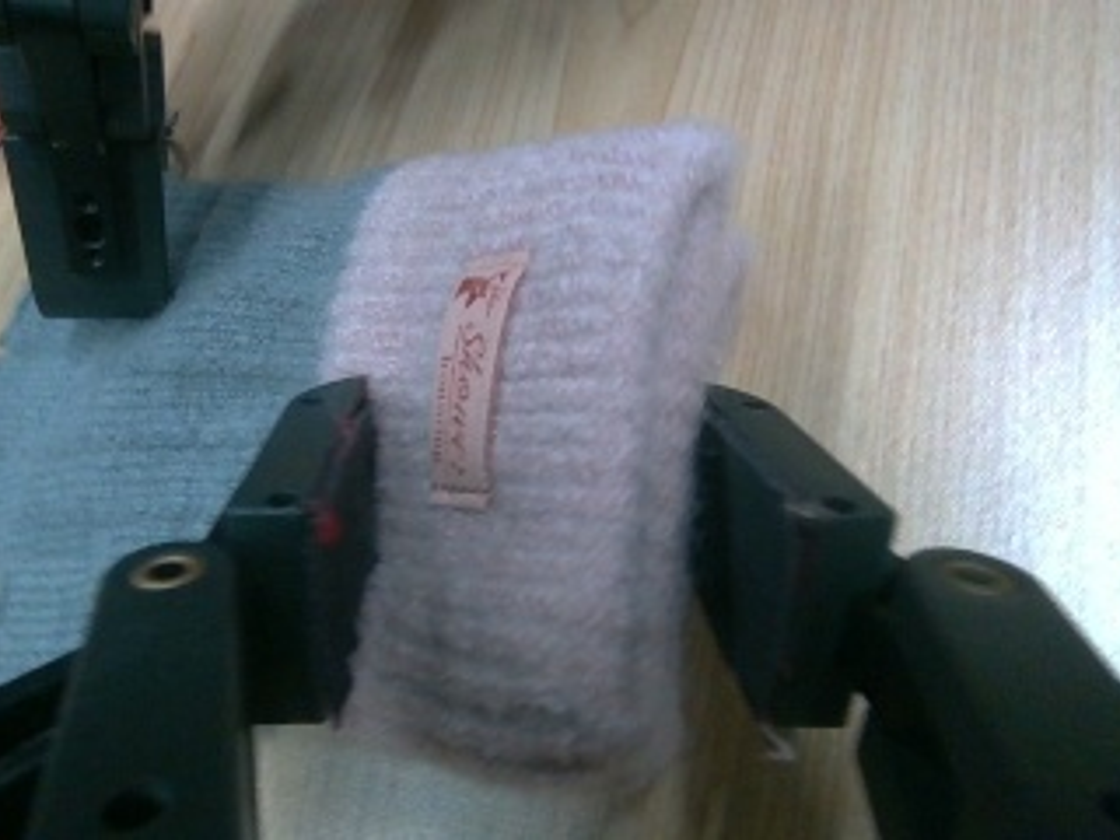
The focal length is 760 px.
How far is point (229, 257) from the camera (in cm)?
15.1
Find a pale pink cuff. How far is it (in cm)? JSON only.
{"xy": [554, 316], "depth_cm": 9.4}
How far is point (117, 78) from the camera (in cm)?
11.3
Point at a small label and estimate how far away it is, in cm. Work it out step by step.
Position in the image: (477, 376)
Edges: (452, 506), (490, 257)
Size in the image = √((490 − 452)² + (506 − 257)²) = 252 px
True size ≈ 3.4 cm
Depth = focal length × true size / size in the image = 760 × 3.4 / 252 = 10.3 cm
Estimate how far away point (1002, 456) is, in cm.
9.4
